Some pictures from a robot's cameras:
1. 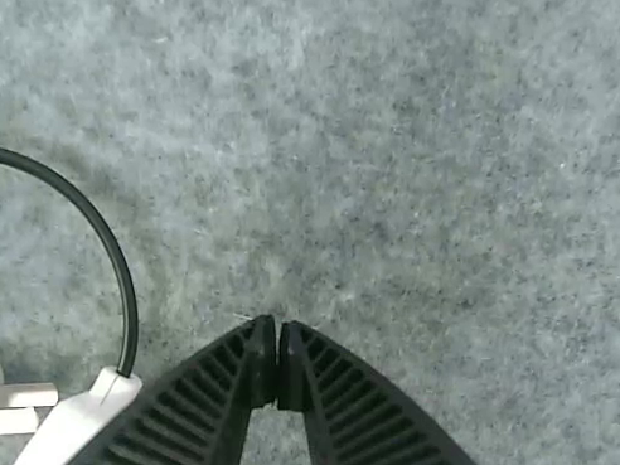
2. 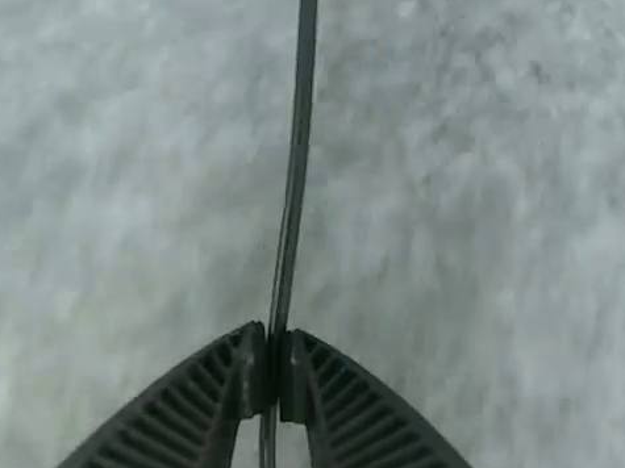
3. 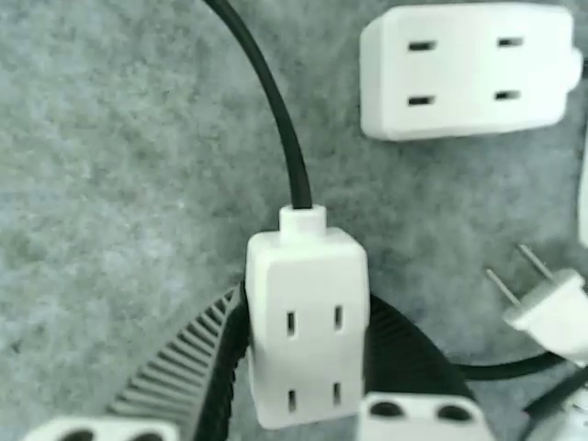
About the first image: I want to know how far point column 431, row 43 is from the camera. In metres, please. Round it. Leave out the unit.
0.16
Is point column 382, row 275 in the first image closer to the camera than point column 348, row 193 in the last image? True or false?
false
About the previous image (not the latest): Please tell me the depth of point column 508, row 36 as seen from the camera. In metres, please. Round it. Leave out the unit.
0.14
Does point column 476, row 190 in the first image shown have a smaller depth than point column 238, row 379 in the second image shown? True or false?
false
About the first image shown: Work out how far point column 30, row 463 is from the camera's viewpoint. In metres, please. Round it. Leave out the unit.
0.12
